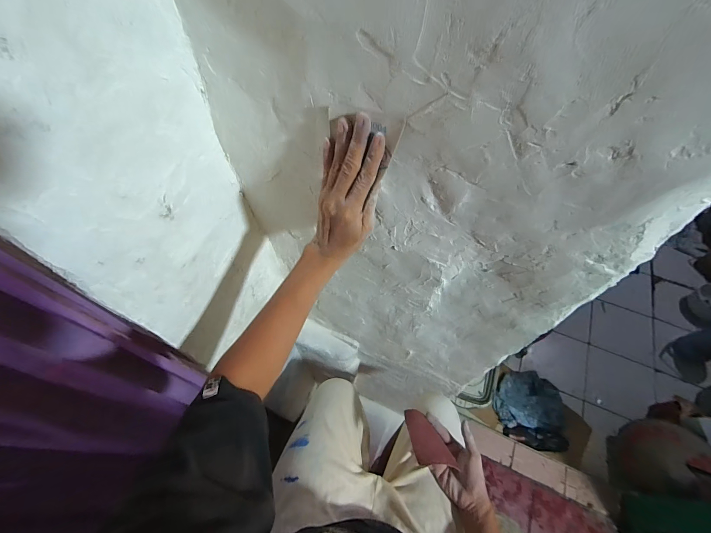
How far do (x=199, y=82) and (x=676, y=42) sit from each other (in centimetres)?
38.7

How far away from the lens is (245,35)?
0.894ft

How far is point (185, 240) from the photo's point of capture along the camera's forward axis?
0.39 m

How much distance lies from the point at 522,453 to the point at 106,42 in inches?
65.78

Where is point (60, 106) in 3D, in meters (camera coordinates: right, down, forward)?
(-0.222, -0.121, 0.230)

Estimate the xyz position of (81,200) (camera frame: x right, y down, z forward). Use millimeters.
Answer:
(-236, -56, 262)

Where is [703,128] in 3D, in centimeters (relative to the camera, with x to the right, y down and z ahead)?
(20.6, -8.1, 18.0)

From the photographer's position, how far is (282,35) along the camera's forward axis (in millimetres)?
253

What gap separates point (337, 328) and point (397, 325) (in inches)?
9.08

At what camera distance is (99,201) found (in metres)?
0.28

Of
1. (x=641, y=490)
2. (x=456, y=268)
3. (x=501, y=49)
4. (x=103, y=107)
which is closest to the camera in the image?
(x=501, y=49)

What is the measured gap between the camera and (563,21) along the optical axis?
0.547ft

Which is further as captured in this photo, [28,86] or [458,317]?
[458,317]

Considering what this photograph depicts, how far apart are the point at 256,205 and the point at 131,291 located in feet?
0.69

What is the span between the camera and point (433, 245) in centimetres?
38.2

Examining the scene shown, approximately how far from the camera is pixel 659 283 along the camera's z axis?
5.895 feet

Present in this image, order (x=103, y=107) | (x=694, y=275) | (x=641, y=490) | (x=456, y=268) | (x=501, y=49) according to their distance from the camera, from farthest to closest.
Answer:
(x=694, y=275) > (x=641, y=490) > (x=456, y=268) > (x=103, y=107) > (x=501, y=49)

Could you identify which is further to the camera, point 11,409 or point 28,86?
point 11,409

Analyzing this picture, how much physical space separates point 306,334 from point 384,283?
0.42 meters

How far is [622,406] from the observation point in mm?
1442

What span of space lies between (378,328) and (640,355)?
1.71m

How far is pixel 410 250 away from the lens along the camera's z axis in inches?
15.85

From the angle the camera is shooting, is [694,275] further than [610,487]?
Yes
